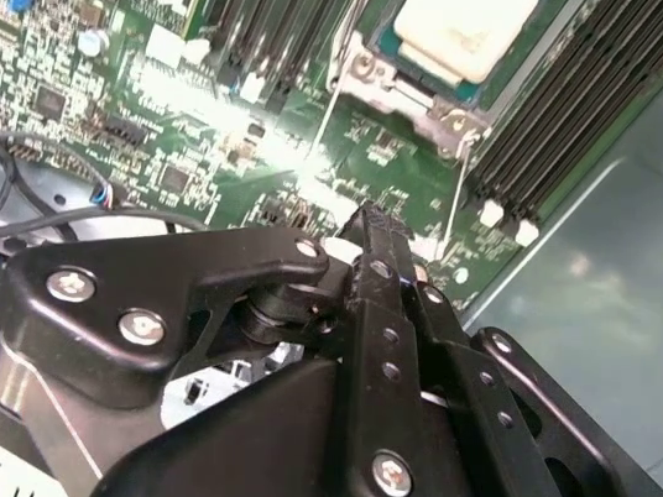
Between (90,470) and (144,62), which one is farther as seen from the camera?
(144,62)

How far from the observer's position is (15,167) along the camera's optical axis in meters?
0.224

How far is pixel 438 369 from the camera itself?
0.098 metres

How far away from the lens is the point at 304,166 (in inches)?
8.78

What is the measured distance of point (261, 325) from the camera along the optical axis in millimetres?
107

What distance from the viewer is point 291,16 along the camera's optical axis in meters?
0.189

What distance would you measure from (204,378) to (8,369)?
0.125 meters

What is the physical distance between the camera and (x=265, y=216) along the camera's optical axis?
0.235 meters

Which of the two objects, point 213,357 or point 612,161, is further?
point 612,161

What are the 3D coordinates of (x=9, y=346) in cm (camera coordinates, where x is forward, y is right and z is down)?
(6.7, -4.4, 1.4)

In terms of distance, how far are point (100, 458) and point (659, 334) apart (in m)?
0.168

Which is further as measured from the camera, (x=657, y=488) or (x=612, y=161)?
(x=612, y=161)

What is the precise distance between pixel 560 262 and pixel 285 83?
0.141m

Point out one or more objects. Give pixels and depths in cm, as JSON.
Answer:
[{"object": "cpu", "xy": [464, 27], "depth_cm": 18.4}, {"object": "green board", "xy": [194, 157], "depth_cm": 22.2}]

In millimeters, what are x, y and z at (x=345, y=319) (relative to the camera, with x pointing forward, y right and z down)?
(100, 3, 15)

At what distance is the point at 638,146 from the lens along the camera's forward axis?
0.203 metres

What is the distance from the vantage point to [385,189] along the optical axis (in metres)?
0.228

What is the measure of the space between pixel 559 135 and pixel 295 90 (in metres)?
0.115
